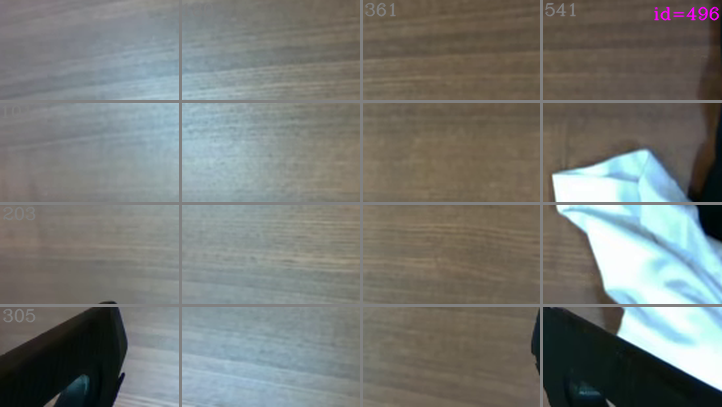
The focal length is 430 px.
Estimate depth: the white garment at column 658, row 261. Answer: 236 millimetres
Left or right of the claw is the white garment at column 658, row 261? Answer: right
